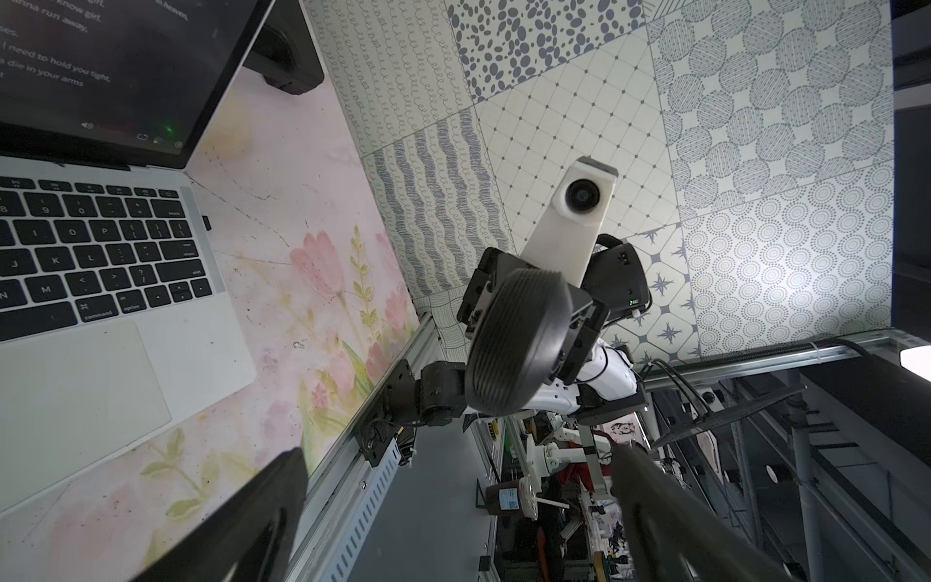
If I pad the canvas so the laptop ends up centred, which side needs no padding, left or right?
right
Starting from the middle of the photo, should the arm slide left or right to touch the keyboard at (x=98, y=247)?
left
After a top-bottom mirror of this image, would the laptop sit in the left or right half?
left
